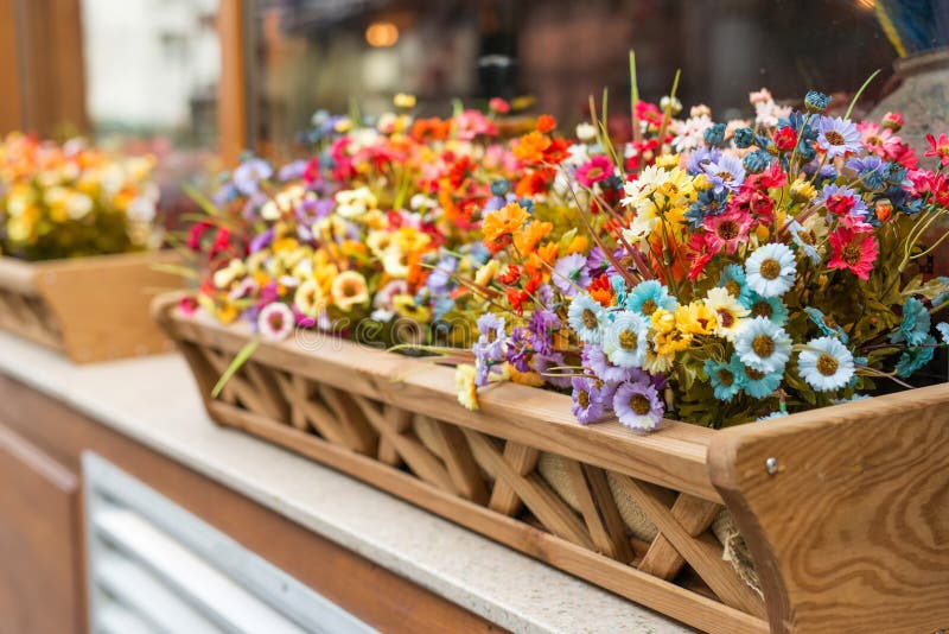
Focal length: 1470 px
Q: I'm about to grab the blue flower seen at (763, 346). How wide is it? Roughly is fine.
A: That'd be about 0.04 meters.
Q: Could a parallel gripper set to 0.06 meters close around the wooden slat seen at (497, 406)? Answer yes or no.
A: Yes
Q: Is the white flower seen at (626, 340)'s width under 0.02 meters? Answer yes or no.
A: No
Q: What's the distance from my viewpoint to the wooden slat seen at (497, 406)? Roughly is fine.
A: 1.19 meters from the camera.
